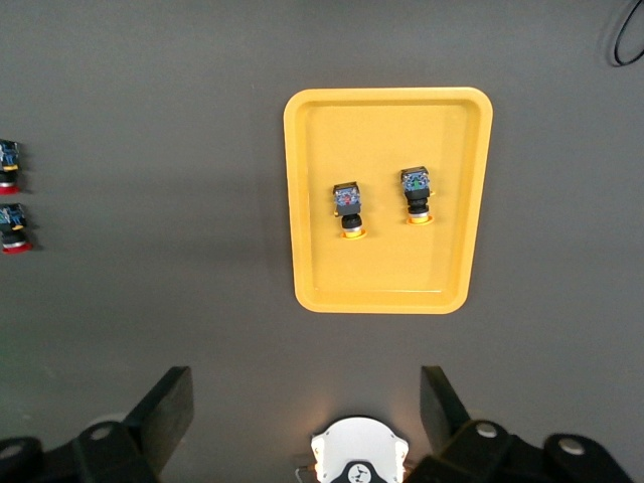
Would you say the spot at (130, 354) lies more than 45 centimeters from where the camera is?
Yes.
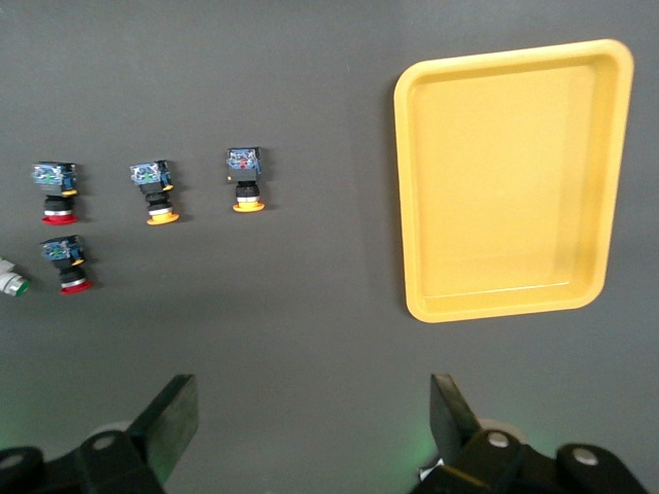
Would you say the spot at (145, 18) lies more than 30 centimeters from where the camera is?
Yes.
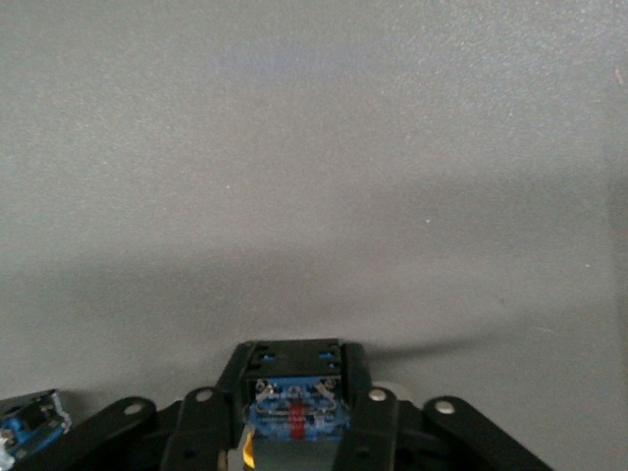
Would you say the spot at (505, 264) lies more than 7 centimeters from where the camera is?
Yes.
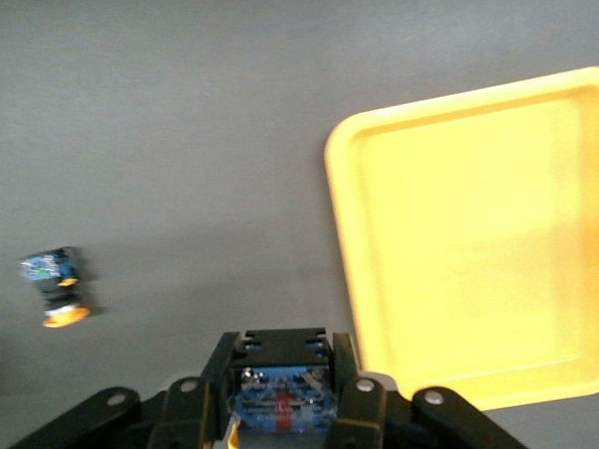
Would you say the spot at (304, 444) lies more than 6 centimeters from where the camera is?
Yes.
